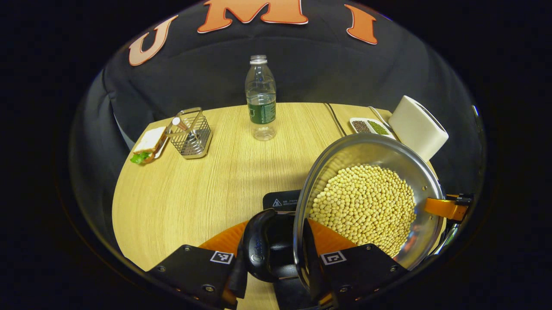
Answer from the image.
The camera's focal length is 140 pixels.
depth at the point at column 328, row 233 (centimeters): 9.3
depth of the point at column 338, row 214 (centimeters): 14.5
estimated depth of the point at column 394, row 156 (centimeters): 16.5
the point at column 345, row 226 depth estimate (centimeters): 13.7
